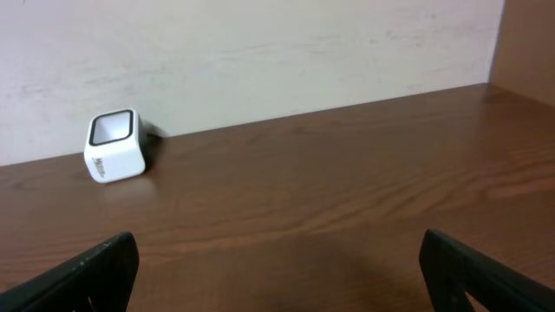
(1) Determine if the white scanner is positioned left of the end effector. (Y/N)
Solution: Y.
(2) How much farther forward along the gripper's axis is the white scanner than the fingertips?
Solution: Around 34.6 cm.
